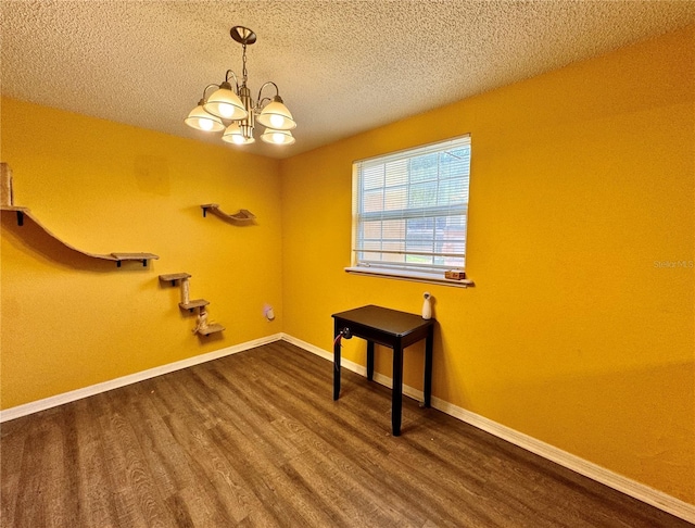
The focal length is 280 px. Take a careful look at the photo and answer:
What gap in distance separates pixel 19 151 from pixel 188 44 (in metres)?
1.73

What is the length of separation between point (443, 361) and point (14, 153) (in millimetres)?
3561

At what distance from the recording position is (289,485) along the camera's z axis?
1.57 m

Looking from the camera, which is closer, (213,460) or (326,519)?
(326,519)

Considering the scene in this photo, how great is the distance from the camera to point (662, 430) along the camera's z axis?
144 cm

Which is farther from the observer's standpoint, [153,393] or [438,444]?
[153,393]

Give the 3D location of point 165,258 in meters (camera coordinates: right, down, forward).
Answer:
(-1.82, -0.06, 2.84)

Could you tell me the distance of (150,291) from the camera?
9.05 ft

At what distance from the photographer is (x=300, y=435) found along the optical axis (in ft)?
6.43

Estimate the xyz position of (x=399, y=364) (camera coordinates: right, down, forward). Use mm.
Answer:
(346, 673, 1905)

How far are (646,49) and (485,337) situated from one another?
1772 mm

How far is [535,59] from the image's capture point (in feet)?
5.18

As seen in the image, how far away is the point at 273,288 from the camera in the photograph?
3725 mm

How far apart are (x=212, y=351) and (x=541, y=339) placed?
313 centimetres

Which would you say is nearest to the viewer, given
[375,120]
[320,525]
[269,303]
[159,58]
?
[320,525]

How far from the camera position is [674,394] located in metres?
1.40

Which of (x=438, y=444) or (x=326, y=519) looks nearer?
(x=326, y=519)

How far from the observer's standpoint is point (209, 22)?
1.33 m

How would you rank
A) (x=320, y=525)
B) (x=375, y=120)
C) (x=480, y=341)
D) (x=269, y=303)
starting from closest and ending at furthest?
(x=320, y=525), (x=480, y=341), (x=375, y=120), (x=269, y=303)

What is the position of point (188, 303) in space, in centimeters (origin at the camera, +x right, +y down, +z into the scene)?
(-164, 41, 293)

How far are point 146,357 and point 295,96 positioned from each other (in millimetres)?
2730

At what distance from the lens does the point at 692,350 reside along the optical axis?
136 cm

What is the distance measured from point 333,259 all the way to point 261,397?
1.48 metres
